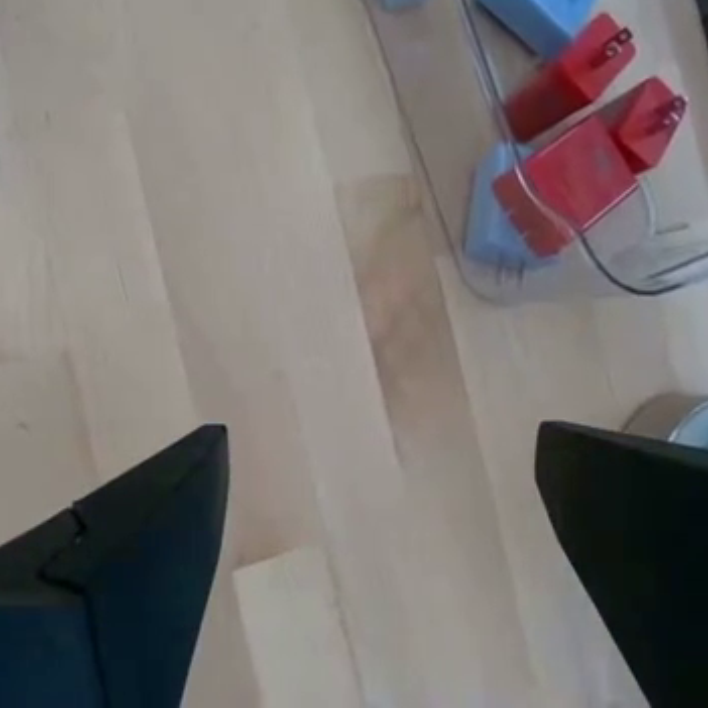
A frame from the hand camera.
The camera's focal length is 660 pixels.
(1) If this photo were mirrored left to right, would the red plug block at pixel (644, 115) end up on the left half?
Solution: Yes
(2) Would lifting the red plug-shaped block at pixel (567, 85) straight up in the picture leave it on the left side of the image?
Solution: No
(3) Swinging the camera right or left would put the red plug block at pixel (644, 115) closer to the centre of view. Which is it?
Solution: Right
